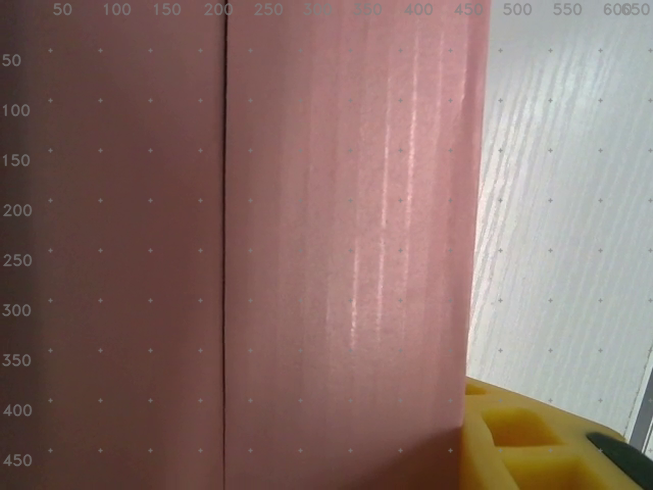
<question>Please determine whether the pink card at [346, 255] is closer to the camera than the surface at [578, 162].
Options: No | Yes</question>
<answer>Yes</answer>
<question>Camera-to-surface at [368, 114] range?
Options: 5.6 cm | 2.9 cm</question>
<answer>5.6 cm</answer>
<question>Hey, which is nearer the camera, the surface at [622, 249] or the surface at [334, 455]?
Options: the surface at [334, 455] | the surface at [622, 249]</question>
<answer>the surface at [334, 455]</answer>
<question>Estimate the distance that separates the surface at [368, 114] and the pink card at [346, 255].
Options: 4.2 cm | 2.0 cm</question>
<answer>2.0 cm</answer>
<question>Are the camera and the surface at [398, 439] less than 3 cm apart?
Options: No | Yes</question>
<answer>No</answer>
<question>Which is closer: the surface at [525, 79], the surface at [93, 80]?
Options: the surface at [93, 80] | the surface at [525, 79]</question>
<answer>the surface at [93, 80]</answer>
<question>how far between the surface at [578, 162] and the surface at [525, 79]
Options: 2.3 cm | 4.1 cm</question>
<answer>4.1 cm</answer>
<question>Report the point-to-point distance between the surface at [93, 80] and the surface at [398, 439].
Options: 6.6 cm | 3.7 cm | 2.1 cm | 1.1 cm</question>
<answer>6.6 cm</answer>
